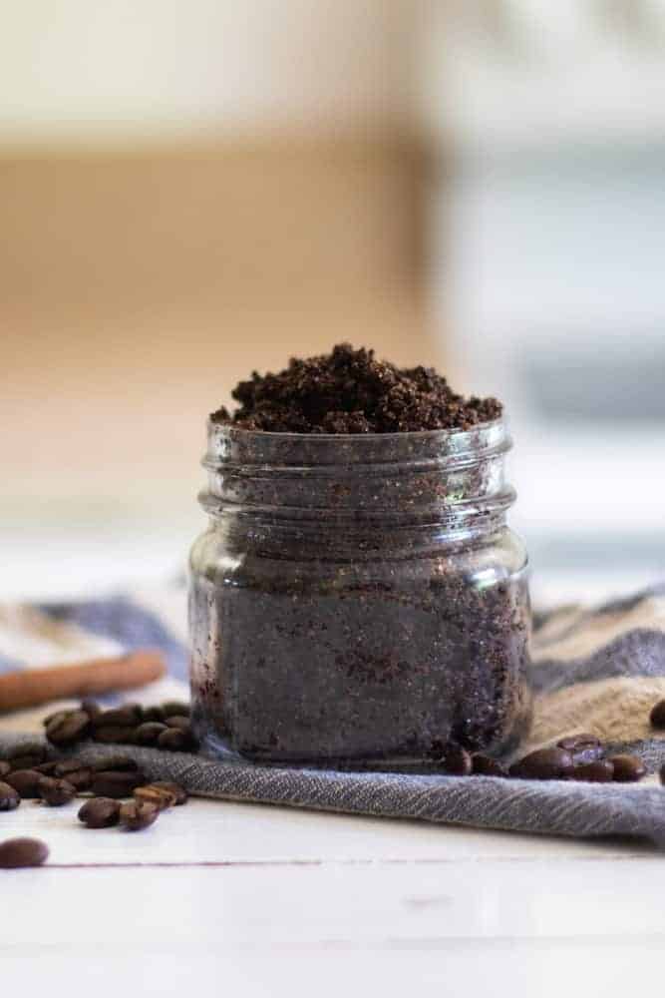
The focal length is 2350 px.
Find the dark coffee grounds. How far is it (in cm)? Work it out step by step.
Position in the image: (353, 397)
Edge pixels: (213, 413), (500, 405)
Span in the image = √((500 − 213)² + (413 − 405)²) = 287 px
True span ≈ 6.5 cm
Depth = focal length × true span ÷ span in the image = 2350 × 6.5 ÷ 287 = 53.2 cm
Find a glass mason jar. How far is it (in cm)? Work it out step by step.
Position in the image: (360, 597)
Edge pixels: (216, 423), (471, 749)
Span in the image = √((471 − 216)² + (749 − 423)²) = 414 px
True span ≈ 9.2 cm
Depth = focal length × true span ÷ span in the image = 2350 × 9.2 ÷ 414 = 52.2 cm
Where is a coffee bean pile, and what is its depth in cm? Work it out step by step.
Position in the image: (124, 727)
Edge pixels: (44, 723), (191, 731)
Span in the image = √((191 − 44)² + (731 − 723)²) = 147 px
True span ≈ 3.5 cm
Depth = focal length × true span ÷ span in the image = 2350 × 3.5 ÷ 147 = 56.0 cm
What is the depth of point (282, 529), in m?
0.530
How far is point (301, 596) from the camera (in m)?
0.521
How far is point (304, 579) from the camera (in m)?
0.522
